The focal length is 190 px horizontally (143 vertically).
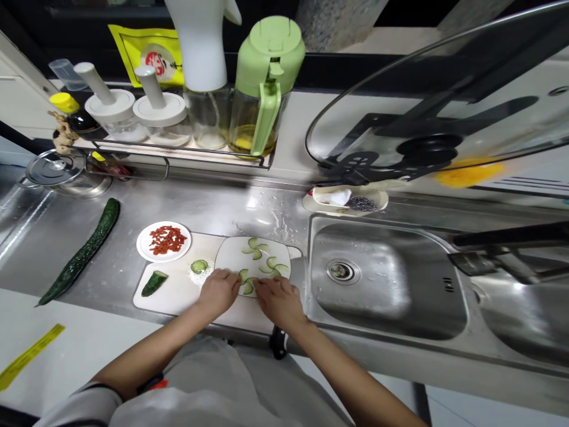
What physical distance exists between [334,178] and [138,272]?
57.4 centimetres

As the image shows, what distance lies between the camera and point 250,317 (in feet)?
1.45

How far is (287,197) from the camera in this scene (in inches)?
24.31

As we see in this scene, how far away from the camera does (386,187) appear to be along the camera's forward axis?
1.684 feet

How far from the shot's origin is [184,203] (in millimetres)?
525

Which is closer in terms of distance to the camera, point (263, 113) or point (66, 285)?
point (263, 113)

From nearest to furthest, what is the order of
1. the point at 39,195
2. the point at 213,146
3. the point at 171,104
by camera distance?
1. the point at 171,104
2. the point at 213,146
3. the point at 39,195

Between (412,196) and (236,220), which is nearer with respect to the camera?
(236,220)

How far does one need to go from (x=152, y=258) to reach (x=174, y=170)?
14.39 inches

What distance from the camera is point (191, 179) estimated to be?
554 millimetres

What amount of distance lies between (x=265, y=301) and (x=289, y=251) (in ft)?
0.58

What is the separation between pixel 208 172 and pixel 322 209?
36.5cm

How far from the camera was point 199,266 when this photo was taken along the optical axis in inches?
17.77

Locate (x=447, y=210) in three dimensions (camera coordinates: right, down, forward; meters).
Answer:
(0.435, -0.014, 0.750)

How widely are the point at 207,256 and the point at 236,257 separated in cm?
7.6

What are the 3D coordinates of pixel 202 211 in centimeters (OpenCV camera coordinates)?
(-24.1, -0.9, 52.7)

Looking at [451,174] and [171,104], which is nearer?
[171,104]

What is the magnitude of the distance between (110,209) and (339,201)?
2.090 ft

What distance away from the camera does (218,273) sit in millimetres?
413

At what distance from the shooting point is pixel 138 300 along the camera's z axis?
37.5cm

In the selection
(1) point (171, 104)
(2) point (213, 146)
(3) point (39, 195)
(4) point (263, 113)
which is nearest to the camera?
(4) point (263, 113)

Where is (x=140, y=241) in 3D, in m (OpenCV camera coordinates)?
(-0.377, 0.104, 0.415)

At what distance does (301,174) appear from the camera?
22.14 inches
